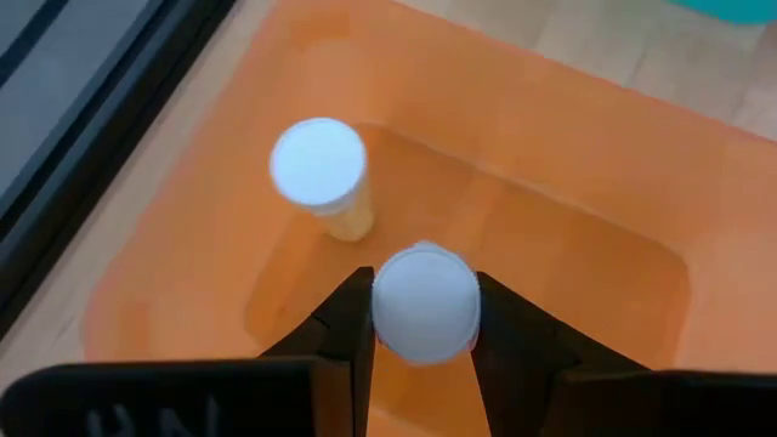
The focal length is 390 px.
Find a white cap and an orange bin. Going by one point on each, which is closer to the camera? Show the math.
White cap: at (319, 153), depth: about 10.2 cm
Orange bin: at (595, 193), depth: about 16.5 cm
Comparison: 10.2 < 16.5
Answer: white cap
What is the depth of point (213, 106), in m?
0.178
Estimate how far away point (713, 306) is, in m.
0.152
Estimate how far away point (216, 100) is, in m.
0.178
